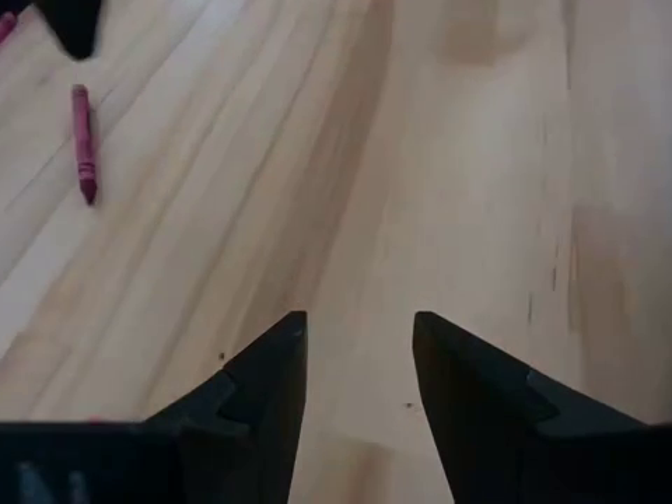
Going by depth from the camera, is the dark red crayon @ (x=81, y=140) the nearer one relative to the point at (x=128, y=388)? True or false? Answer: False.
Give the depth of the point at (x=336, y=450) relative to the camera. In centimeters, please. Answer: Around 16.6 centimeters.
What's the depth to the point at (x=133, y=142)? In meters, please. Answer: Around 0.255 meters.
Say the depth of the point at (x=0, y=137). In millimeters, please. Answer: Around 256 millimeters.
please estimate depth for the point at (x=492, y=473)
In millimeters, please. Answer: Around 70 millimeters.
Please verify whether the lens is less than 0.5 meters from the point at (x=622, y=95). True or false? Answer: True.
